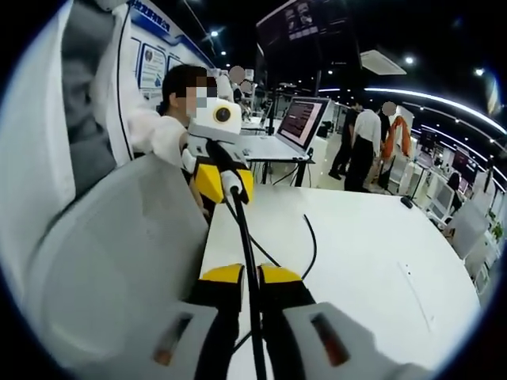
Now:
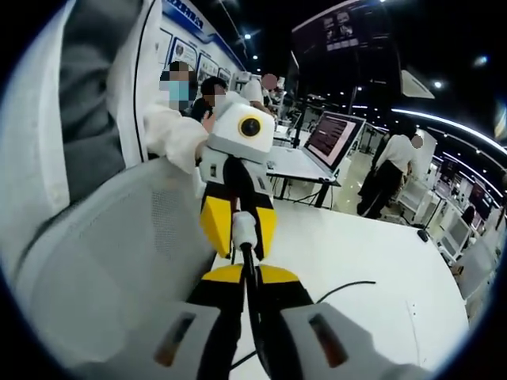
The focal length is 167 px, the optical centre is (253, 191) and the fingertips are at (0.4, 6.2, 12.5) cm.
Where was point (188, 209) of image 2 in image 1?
[176, 198]
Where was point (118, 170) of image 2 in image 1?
[111, 169]
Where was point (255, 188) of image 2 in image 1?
[232, 158]
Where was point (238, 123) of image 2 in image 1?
[212, 113]
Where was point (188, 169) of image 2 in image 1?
[173, 160]
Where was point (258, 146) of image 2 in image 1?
[230, 129]
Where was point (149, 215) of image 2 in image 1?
[142, 207]
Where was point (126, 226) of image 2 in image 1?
[124, 217]
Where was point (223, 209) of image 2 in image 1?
[212, 170]
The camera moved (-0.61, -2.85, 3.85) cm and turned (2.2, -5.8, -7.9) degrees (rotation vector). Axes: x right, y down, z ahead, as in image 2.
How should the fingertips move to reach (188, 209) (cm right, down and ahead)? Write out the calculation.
Match in image 1: (176, 198)
Lens distortion: too large to triangulate
Estimated depth ≈ 32.3 cm
Right of the camera ≈ -13.1 cm
Down from the camera ≈ 3.7 cm
Offset = (right, down, depth) - fingertips = (-13.1, 3.7, 32.3) - (0.4, 6.2, 12.5) = (-13.5, -2.5, 19.8) cm
Between the fingers? no
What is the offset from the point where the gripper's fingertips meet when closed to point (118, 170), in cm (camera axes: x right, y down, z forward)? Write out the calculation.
Match in image 1: (111, 169)
Lens distortion: too large to triangulate
Estimated depth ≈ 19.5 cm
Right of the camera ≈ -20.8 cm
Down from the camera ≈ -3.2 cm
Offset = (right, down, depth) - fingertips = (-20.8, -3.2, 19.5) - (0.4, 6.2, 12.5) = (-21.2, -9.4, 7.0) cm
Between the fingers? no
